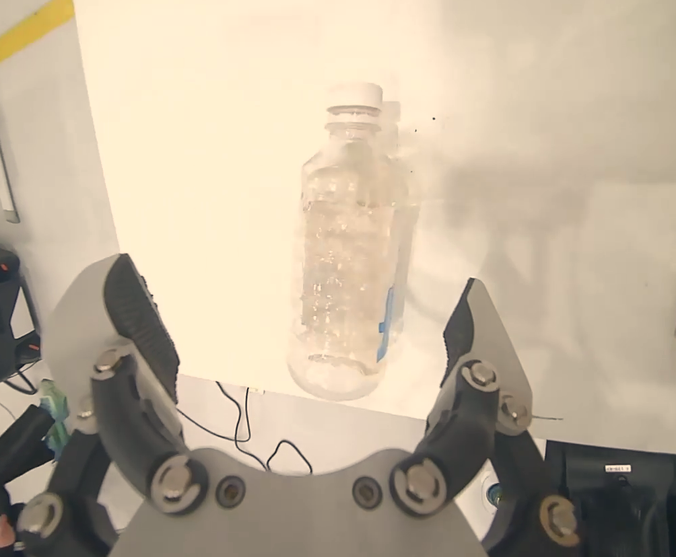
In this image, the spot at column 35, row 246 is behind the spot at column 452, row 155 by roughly 41 inches.
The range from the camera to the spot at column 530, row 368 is 9 inches.
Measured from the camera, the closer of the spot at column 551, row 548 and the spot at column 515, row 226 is the spot at column 551, row 548.
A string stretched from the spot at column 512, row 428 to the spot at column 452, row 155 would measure 6 inches.
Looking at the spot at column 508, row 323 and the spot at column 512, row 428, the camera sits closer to the spot at column 512, row 428.
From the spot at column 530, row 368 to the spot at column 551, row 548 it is 7 inches.
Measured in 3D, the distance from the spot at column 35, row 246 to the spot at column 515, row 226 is 71 inches.
